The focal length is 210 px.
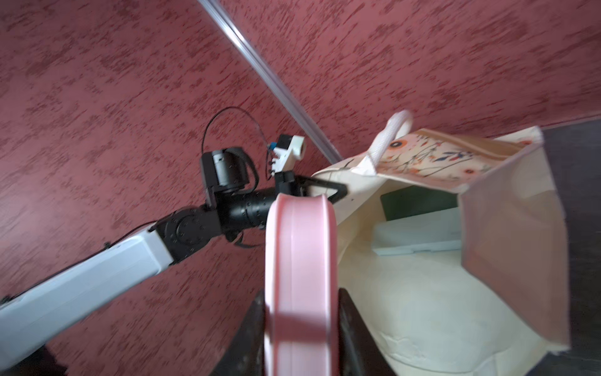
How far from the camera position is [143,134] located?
0.570 meters

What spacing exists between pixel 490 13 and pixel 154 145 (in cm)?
77.1

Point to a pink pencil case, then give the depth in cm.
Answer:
(300, 261), 7.8 cm

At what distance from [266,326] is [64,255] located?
662 mm

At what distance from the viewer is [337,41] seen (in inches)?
21.02

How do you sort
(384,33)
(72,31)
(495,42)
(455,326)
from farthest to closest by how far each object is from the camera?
(72,31) > (384,33) > (495,42) > (455,326)

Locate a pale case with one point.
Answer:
(418, 232)

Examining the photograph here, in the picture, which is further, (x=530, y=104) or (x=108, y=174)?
(x=108, y=174)

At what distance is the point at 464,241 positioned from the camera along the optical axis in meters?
0.169

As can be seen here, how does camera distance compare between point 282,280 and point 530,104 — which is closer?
point 282,280

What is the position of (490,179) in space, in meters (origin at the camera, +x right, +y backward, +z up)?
(0.177, -0.192, 0.004)

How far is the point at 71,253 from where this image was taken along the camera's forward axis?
48.2cm

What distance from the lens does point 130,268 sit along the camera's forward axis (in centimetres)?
26.1

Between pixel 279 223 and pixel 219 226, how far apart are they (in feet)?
0.833

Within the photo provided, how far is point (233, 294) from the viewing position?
662 mm

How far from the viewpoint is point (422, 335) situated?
30.4 cm

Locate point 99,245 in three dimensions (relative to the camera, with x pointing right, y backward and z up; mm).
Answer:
(-478, -509, -139)

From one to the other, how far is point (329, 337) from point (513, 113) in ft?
1.971

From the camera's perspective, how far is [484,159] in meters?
0.229
